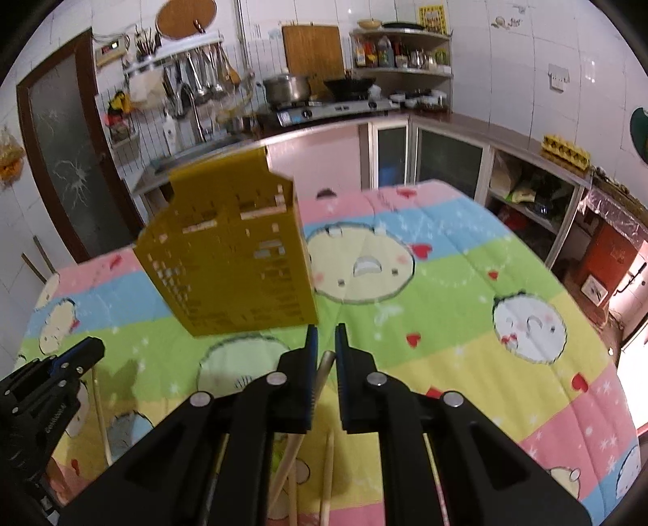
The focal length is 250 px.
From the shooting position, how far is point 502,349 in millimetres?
184

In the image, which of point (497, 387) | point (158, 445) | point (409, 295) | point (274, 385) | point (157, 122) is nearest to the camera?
point (158, 445)

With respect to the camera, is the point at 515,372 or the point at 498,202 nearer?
the point at 515,372

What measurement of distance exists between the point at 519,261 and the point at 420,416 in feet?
0.982

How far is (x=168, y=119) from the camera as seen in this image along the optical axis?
1.024 metres

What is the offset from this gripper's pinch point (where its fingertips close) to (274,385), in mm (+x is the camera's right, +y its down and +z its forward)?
(-17, 1, -59)

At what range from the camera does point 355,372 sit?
0.261ft

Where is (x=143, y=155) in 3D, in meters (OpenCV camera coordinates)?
(-1.086, -0.659, 1.090)

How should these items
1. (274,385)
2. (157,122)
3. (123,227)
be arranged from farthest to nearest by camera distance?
(123,227)
(157,122)
(274,385)

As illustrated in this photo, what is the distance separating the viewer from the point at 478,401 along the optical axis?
0.158 meters

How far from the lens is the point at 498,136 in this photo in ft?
2.997

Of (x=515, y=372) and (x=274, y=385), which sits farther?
(x=515, y=372)

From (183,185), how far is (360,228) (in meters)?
0.238

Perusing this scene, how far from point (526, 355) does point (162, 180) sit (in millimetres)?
1128

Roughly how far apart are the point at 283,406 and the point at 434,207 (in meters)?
0.388

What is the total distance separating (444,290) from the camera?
0.252 m

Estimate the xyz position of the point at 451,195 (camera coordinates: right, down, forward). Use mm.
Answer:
(223, -123, 387)

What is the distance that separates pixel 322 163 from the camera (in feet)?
3.994

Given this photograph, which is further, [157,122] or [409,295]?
[157,122]

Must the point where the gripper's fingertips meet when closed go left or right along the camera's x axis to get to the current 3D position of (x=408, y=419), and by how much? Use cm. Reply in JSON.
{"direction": "right", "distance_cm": 2.1}

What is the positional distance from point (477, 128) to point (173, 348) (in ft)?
5.094

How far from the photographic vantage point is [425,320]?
0.751ft

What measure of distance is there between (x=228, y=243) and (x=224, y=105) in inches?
57.07

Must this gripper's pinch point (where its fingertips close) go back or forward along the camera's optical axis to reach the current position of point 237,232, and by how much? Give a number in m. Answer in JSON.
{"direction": "forward", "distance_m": 0.049}

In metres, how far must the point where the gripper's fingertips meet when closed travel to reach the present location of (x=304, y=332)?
0.123

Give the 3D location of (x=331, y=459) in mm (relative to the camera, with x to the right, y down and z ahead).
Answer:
(5, 149, 150)

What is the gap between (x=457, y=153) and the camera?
1.117 m
